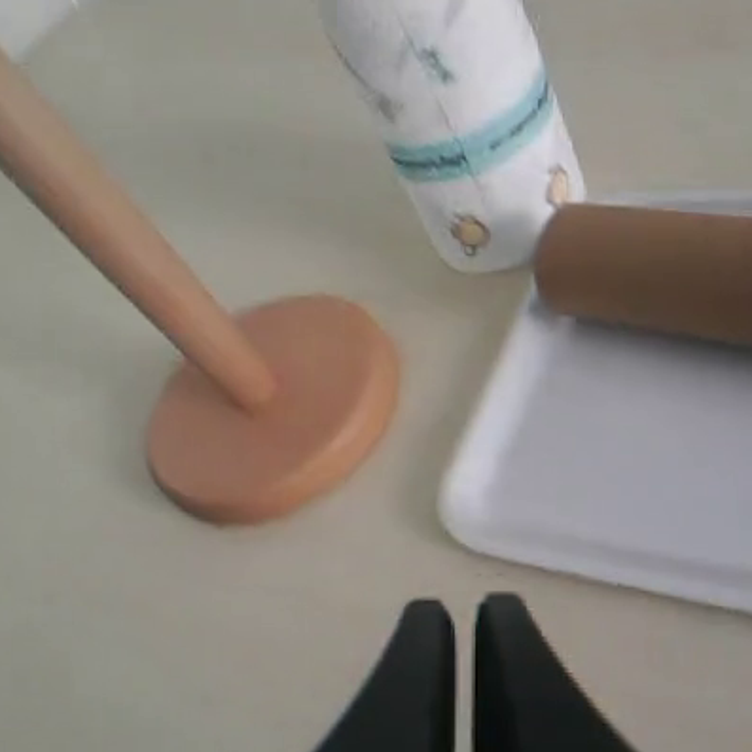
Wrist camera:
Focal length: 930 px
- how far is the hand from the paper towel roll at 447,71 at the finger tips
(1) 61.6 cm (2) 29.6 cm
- (2)
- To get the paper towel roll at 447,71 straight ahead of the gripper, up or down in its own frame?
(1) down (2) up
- (2)
